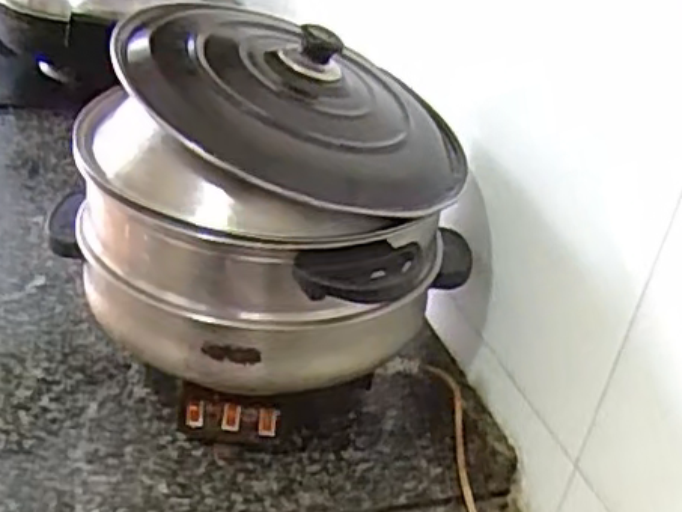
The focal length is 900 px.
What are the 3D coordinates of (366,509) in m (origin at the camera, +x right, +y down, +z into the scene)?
(0.022, 0.220, 0.798)

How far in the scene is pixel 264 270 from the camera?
69.3 cm

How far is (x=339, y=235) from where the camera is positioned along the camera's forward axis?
67.8cm

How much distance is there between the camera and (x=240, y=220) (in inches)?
27.20

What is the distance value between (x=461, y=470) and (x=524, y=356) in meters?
0.122

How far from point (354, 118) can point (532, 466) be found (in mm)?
356

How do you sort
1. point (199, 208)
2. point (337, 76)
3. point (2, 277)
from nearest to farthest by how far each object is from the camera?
point (199, 208) → point (337, 76) → point (2, 277)

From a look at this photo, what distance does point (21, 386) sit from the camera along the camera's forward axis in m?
0.854

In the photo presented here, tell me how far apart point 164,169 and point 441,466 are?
38.5cm

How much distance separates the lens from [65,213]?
85.8cm

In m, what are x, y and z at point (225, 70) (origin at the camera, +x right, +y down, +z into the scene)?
(-0.095, -0.152, 0.727)

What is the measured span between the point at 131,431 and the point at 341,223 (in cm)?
30.4

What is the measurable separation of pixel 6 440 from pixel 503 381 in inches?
17.91

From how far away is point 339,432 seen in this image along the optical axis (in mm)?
861

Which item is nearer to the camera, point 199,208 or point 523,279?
point 199,208

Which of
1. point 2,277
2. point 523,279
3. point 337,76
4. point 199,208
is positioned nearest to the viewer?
point 199,208

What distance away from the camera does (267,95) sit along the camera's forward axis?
733 millimetres

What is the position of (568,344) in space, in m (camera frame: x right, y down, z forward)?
(0.196, 0.075, 0.787)

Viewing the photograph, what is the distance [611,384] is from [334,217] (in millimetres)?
255

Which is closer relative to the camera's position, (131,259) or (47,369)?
(131,259)

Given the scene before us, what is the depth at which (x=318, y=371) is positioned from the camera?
737 mm

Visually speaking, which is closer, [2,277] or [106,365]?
[106,365]

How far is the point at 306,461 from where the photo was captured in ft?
2.713
